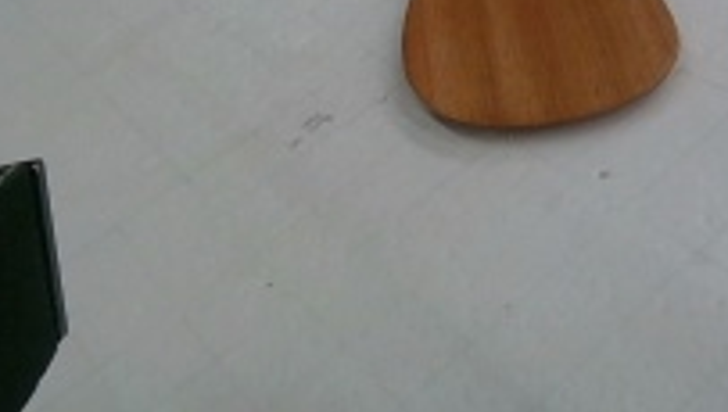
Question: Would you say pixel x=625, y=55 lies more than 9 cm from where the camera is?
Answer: Yes

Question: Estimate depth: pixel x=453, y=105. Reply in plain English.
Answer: In camera coordinates, pixel x=453, y=105 has a depth of 20.8 cm.

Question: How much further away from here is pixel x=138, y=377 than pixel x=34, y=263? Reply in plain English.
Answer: Pixel x=138, y=377 is more remote from the camera than pixel x=34, y=263 by 9.7 cm.

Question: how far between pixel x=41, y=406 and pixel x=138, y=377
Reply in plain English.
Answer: Pixel x=41, y=406 and pixel x=138, y=377 are 2.4 cm apart.

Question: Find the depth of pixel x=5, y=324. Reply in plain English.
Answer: Pixel x=5, y=324 is at a depth of 8.0 cm.

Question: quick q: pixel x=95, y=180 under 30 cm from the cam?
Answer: Yes

